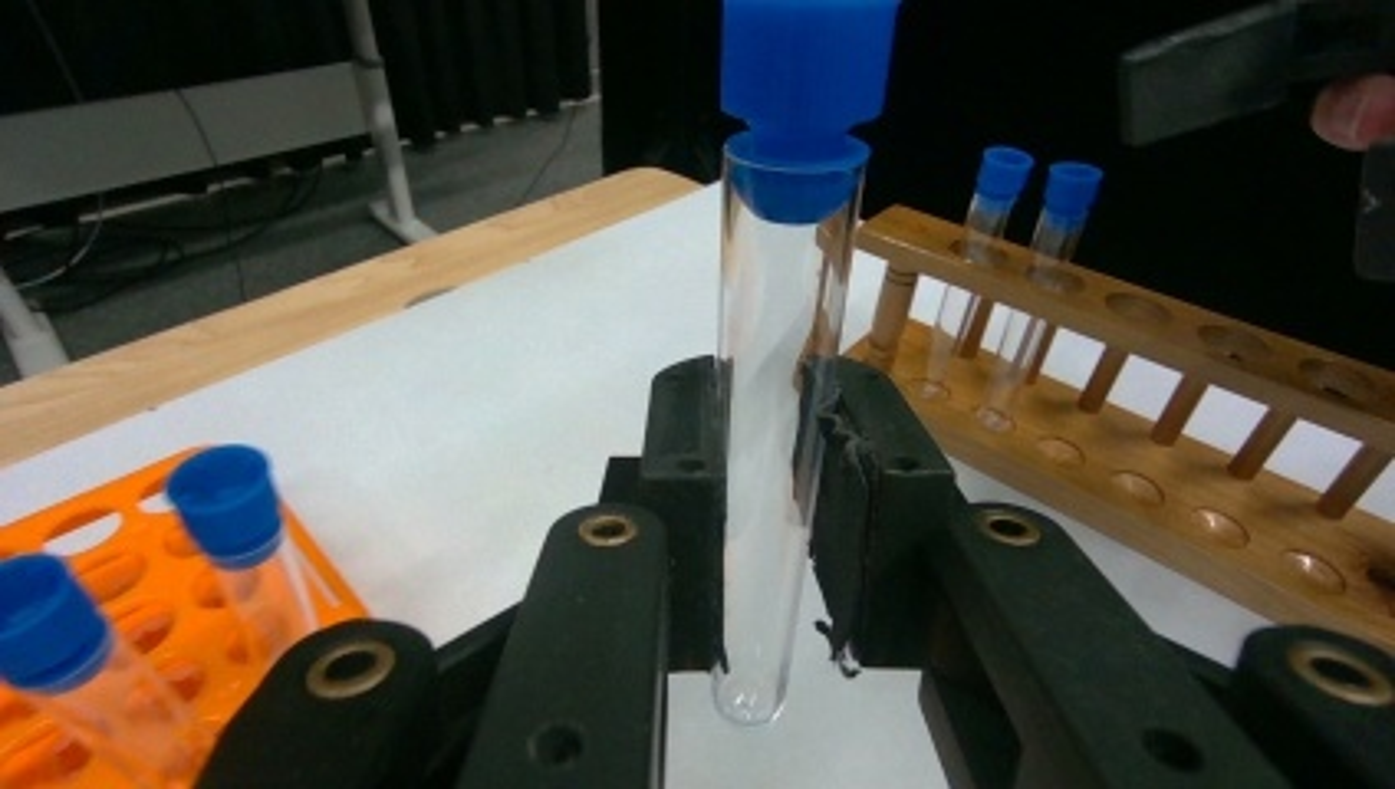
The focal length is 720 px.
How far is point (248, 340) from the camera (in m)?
0.39
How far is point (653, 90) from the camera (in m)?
1.37
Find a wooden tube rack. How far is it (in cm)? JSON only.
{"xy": [1274, 540], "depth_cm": 26.6}
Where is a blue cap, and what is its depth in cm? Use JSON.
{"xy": [54, 632], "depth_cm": 10.7}
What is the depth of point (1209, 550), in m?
0.26
